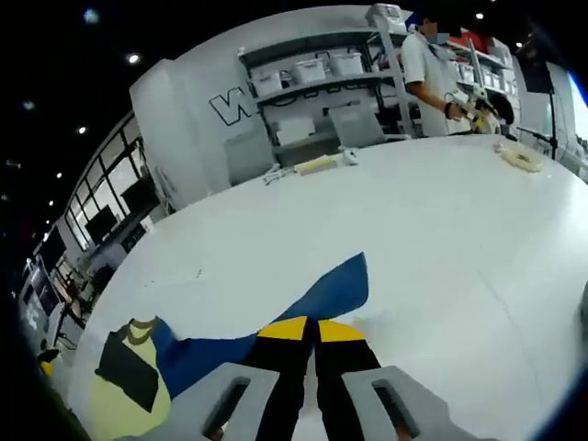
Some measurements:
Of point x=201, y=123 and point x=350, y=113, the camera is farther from point x=201, y=123.
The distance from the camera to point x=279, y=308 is 1 foot.
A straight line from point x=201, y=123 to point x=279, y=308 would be 9 feet long.
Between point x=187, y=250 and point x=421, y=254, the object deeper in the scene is point x=187, y=250.
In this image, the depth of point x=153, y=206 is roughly 7 feet.
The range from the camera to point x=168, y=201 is 7 feet.
